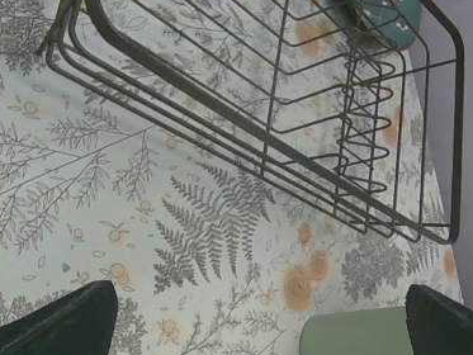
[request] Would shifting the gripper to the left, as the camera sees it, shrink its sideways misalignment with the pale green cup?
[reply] No.
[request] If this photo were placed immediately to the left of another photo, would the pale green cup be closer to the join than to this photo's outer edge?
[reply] Yes.
